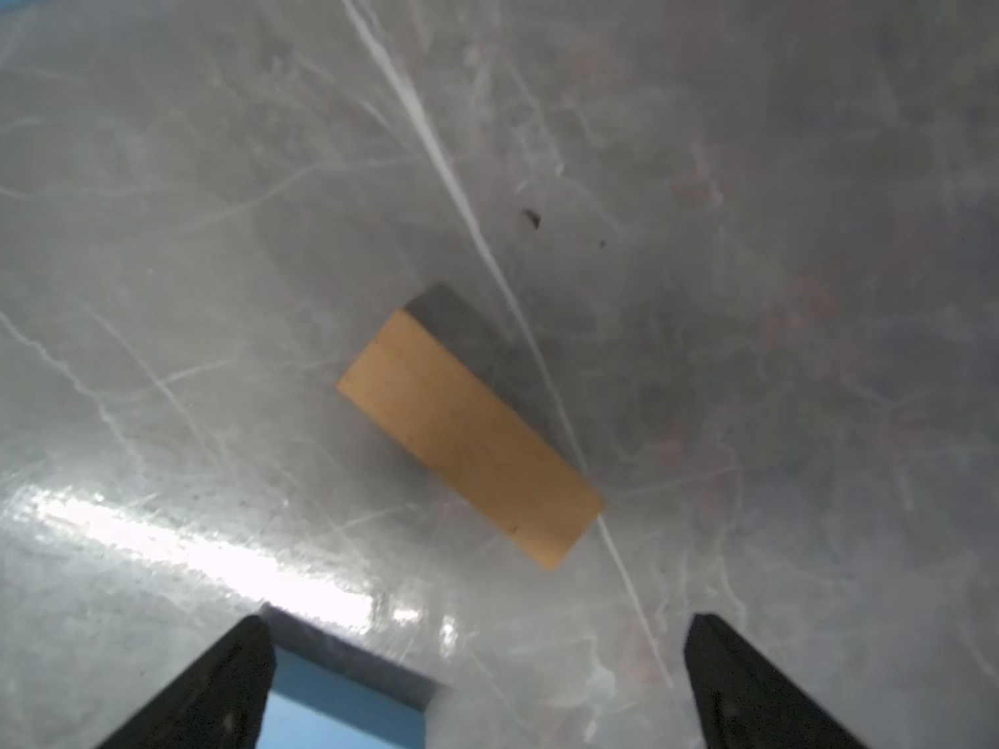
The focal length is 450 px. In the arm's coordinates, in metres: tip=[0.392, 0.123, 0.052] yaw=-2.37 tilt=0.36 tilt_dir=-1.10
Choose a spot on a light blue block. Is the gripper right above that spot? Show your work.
Light blue block: at (340, 740)
Going straight down, the gripper lands at: (455, 554)
Offset right in the picture ≈ -0.033 m
Offset up in the picture ≈ -0.043 m
Picture right, in the arm's axes = (cos(yaw), sin(yaw)) = (cos(-2.37), sin(-2.37)) = (-0.717, -0.697)
Picture up, in the arm's axes = (-sin(yaw), cos(yaw)) = (0.697, -0.717)
Move = offset right * picture right + offset up * picture up = -0.033 * (-0.717, -0.697) + (-0.043) * (0.697, -0.717) = (-0.006, 0.054) m
Goal = tip + move = (0.392, 0.123) + (-0.006, 0.054) = (0.386, 0.177) m
Length of the move = sqrt((-0.006)^2 + 0.054^2) = 0.054 m
Lined up (within 0.02 m)? 0.054 >= 0.02, so no
